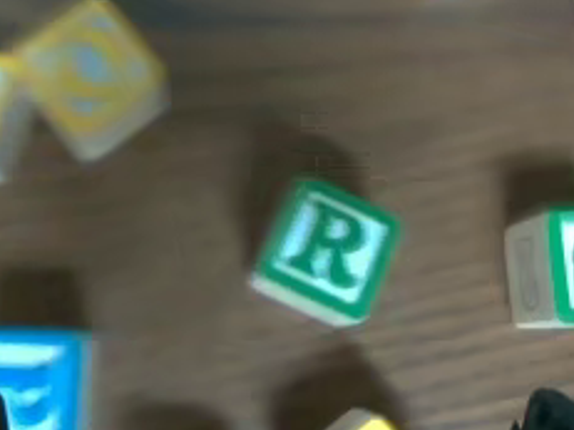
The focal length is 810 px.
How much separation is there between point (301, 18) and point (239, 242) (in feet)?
0.243

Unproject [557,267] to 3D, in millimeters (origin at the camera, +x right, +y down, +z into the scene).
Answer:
(71, 13, 218)

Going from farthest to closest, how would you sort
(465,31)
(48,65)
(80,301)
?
(465,31) → (80,301) → (48,65)

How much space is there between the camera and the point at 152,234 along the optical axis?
236 millimetres

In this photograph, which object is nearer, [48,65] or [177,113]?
[48,65]

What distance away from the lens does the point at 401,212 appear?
24.6 cm

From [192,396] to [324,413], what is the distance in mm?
38

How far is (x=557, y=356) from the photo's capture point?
0.245 m

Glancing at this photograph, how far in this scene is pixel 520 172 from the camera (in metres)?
0.253

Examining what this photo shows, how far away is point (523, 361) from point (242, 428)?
0.084 metres

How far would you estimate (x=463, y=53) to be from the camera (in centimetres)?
25.8

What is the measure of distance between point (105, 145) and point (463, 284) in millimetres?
113

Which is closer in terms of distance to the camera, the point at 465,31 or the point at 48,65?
the point at 48,65

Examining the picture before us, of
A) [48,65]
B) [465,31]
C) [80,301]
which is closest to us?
[48,65]

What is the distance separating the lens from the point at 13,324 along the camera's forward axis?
22.8cm

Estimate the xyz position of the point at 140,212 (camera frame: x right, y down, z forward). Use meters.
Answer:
(-0.043, -0.001, 0.237)

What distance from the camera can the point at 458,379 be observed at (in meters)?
0.240

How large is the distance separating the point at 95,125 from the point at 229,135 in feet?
0.156

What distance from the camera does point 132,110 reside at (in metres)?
0.218

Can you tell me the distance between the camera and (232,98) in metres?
0.246

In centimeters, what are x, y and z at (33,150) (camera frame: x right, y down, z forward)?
(-7.5, -1.9, 23.6)

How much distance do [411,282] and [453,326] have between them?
0.058 feet

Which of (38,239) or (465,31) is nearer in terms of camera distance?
(38,239)
